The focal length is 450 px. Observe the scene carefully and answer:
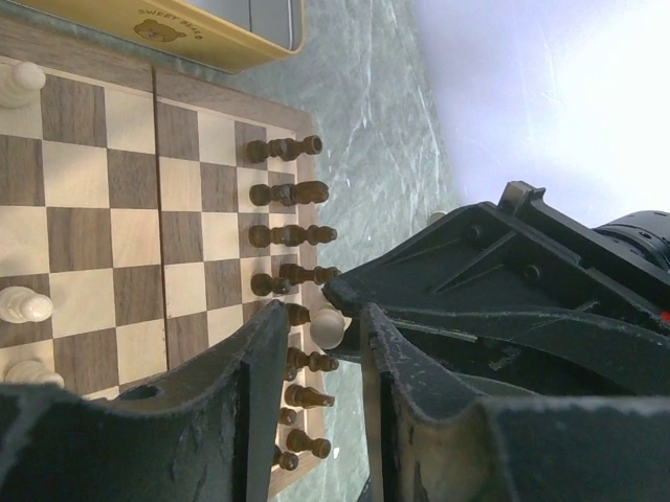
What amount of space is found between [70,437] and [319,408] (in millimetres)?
357

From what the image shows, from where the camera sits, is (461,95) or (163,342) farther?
(461,95)

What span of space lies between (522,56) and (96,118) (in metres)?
0.563

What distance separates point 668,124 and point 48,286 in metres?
0.684

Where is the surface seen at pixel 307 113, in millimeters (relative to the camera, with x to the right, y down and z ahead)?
(-22, -111, 366)

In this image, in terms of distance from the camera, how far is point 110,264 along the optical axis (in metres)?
0.232

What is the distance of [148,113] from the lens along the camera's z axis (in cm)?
25.0

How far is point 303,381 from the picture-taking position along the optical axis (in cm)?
35.3

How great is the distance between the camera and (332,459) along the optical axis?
0.429 m

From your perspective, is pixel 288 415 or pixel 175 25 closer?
pixel 175 25

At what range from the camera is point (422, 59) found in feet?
1.975

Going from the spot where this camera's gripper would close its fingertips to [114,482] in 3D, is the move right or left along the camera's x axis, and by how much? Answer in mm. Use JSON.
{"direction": "left", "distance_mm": 16}

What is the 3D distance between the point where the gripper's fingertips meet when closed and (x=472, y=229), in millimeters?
75

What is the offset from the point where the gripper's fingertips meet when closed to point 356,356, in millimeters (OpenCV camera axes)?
(12, 21, 19)

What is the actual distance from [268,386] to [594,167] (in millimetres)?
677

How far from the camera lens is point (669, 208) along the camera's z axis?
619 mm

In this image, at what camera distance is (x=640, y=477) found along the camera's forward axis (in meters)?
0.030

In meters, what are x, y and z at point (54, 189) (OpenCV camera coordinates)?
(-0.131, -0.029, 0.212)

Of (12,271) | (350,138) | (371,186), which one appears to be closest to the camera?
(12,271)

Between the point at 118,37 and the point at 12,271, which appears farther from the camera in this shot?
the point at 118,37

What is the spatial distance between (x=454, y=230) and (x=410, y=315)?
49 mm

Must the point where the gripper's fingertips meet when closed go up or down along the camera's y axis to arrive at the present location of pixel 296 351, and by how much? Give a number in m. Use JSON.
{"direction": "down", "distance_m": 0.057}

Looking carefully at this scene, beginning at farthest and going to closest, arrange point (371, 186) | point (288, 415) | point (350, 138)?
point (371, 186) > point (350, 138) > point (288, 415)

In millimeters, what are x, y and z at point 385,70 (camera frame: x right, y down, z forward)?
(59, -208, 520)

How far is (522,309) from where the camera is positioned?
0.154 meters

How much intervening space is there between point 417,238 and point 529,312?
5.1cm

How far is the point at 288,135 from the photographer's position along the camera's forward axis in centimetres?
34.6
